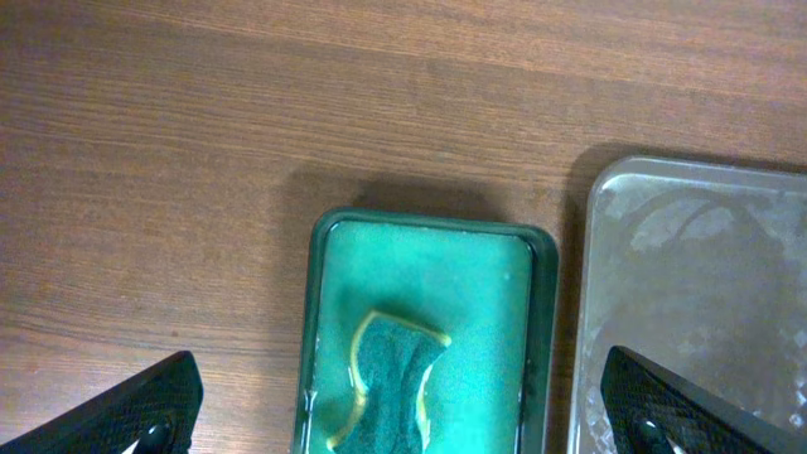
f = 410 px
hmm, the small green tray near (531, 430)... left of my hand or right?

Right

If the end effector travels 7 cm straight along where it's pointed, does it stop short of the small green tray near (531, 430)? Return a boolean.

True

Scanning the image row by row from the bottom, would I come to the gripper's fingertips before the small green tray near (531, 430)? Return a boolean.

False

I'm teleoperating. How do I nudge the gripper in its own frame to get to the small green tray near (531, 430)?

Right: 10.1 cm, down: 21.4 cm, forward: 14.9 cm

